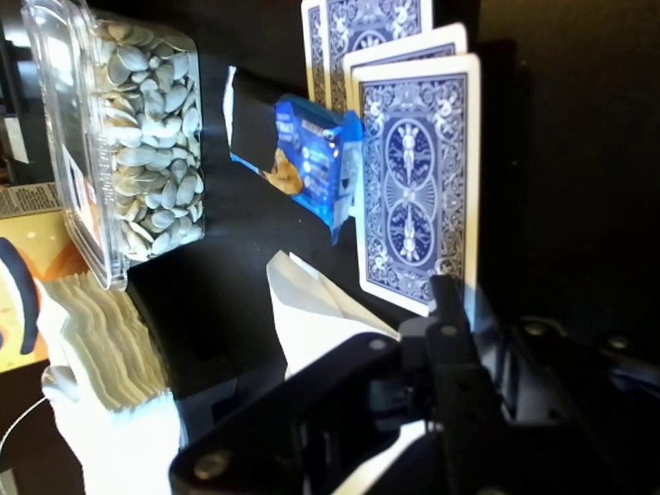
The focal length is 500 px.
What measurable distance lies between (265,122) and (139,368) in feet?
0.894

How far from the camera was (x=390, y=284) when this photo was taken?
8.22 inches

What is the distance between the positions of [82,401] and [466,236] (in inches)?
15.38

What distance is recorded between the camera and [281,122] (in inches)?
9.40

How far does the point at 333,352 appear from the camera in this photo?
11.9 cm

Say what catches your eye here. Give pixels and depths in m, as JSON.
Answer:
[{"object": "blue snack packet", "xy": [319, 159], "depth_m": 0.211}, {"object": "seed box", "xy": [152, 138], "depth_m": 0.342}, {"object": "black table", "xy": [617, 171], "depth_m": 0.134}]

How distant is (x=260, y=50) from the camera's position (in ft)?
0.905

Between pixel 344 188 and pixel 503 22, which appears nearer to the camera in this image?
pixel 503 22

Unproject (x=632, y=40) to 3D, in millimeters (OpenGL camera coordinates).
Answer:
(78, 53, -124)

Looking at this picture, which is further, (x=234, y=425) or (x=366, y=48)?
(x=366, y=48)

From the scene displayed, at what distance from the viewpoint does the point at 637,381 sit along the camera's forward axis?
0.111 meters

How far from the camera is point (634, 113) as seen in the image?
127 millimetres

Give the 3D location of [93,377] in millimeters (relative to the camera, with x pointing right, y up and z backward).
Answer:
(-183, -102, -411)

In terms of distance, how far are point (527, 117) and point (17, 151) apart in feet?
4.333

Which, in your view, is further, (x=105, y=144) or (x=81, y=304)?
(x=81, y=304)

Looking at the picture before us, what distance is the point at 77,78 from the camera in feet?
1.066

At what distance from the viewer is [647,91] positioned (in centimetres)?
12.4

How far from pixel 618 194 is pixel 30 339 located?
601 mm
